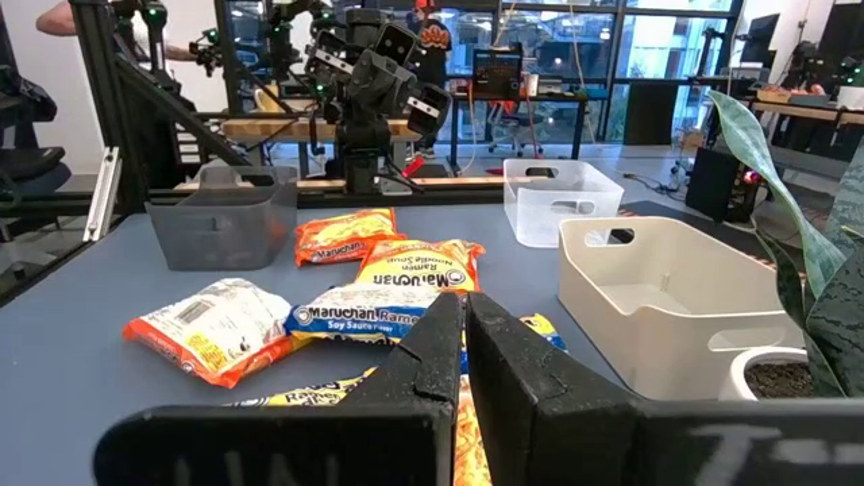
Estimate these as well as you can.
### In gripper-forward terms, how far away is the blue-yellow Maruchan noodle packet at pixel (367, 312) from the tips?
21 cm

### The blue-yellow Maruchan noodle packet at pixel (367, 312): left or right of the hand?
left

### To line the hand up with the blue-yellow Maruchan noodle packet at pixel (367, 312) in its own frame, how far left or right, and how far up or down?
left by 6 cm, then down by 12 cm

